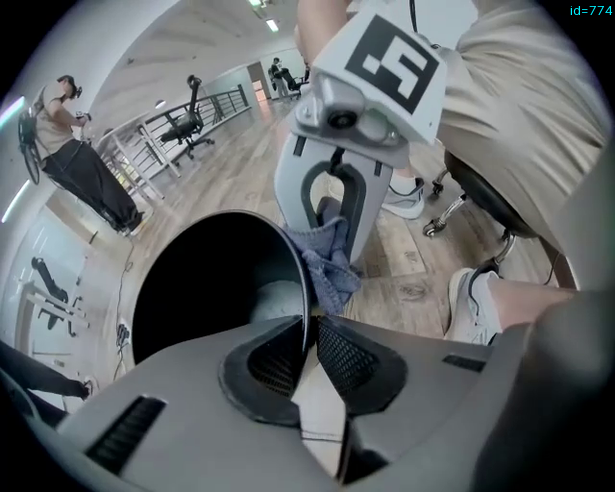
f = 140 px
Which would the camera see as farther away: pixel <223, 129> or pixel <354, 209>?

pixel <223, 129>

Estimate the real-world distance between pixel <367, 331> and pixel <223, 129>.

3693 millimetres

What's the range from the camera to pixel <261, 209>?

551 millimetres

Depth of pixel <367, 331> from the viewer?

72 millimetres

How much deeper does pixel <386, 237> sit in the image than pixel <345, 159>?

279 millimetres

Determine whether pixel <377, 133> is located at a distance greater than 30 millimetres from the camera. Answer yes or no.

yes

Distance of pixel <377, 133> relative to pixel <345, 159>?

31 millimetres

